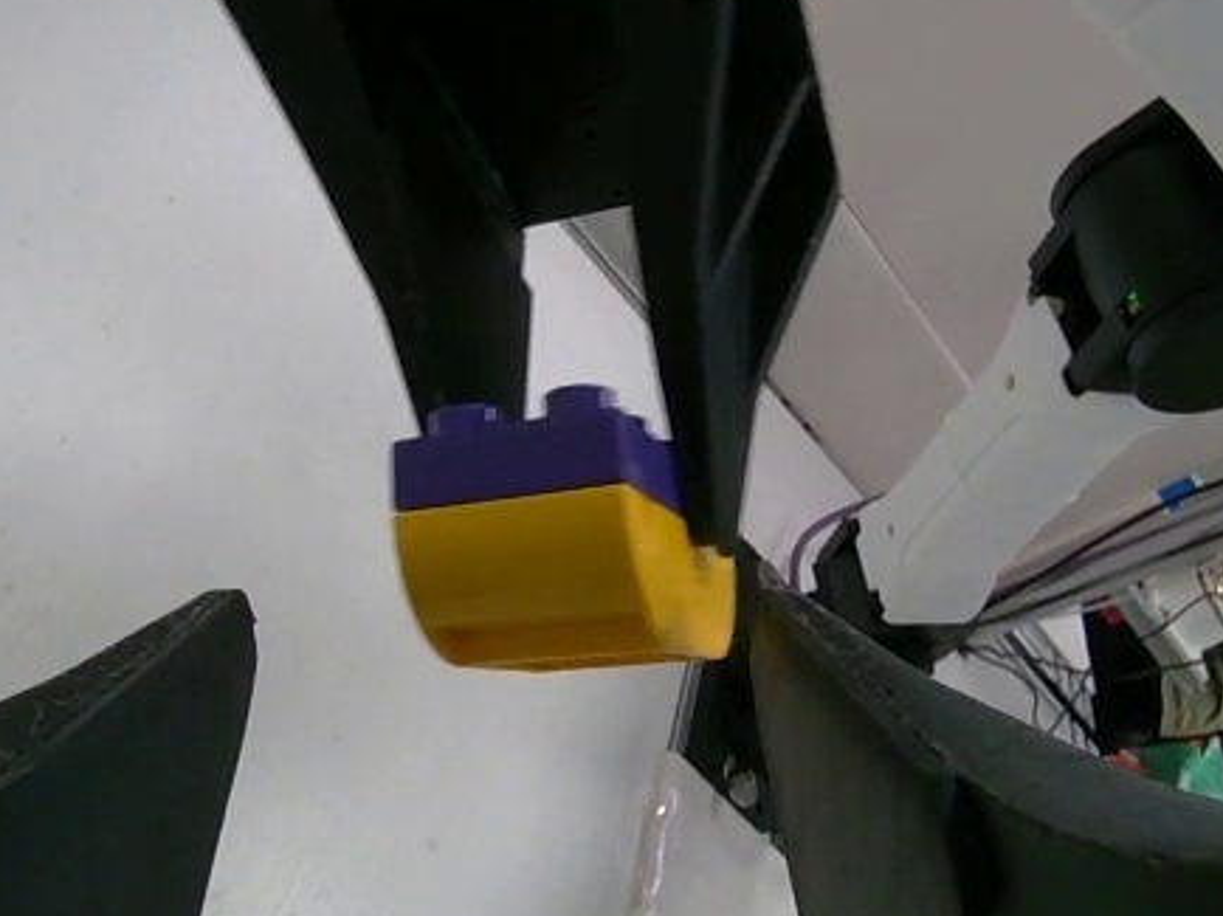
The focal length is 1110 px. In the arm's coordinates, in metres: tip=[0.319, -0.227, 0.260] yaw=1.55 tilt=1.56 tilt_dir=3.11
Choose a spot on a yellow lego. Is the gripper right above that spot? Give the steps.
Yellow lego: pixel (565, 587)
Where the gripper would land: (494, 612)
Error right in the picture: about -0.004 m
Error up in the picture: about -0.006 m, ignoring height (the point only appears above the landing spot because of the viewpoint)
Picture right, in the arm's axes = (cos(yaw), sin(yaw)) = (cos(1.55), sin(1.55)) = (0.021, 1.000)
Picture up, in the arm's axes = (-sin(yaw), cos(yaw)) = (-1.000, 0.021)
Move = error right * picture right + error up * picture up = -0.004 * (0.021, 1.000) + (-0.006) * (-1.000, 0.021) = (0.006, -0.004) m
Goal = tip + move = (0.319, -0.227) + (0.006, -0.004) = (0.325, -0.231) m
Distance to move = sqrt(0.006^2 + (-0.004)^2) = 0.007 m
Lined up (within 0.02 m)? 0.007 < 0.02, so yes
